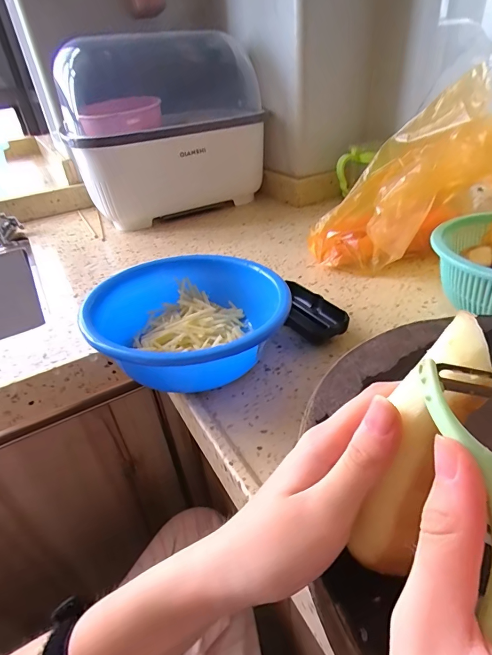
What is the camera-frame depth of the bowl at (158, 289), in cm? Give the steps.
Opposite edges: (78, 315), (288, 315)
Actual span across the view: about 21.4 cm
Span in the image = 288 - 78 = 210 px
Focal length: about 380 px
Distance = focal length * actual span / span in the image = 380 * 21.4 / 210 = 38.7 cm
